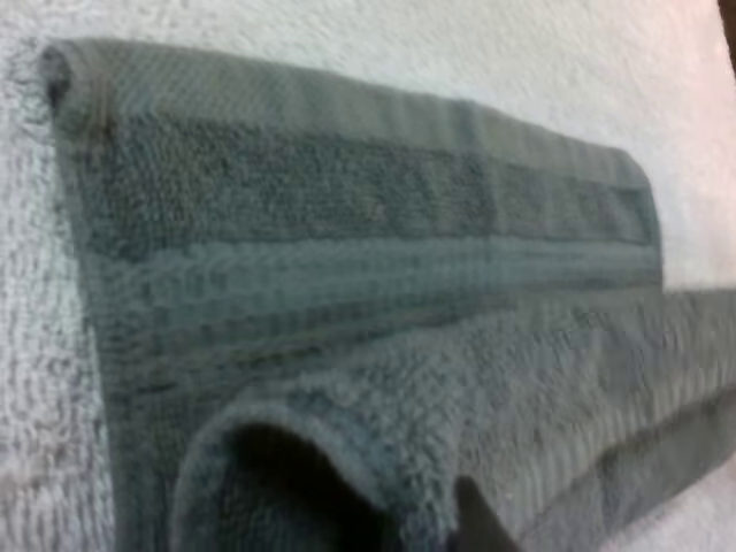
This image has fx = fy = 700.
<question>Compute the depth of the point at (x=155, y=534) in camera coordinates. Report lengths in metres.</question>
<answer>I'd say 0.097 m.</answer>
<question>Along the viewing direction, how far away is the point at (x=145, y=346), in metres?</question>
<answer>It's about 0.104 m away.</answer>
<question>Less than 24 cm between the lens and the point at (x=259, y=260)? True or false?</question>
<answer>true</answer>
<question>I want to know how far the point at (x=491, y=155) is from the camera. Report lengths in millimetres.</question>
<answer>Estimated at 179 mm.</answer>
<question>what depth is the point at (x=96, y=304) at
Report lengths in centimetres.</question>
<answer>The depth is 10.0 cm.</answer>
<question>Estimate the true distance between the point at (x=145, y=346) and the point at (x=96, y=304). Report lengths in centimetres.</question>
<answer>approx 0.9 cm</answer>
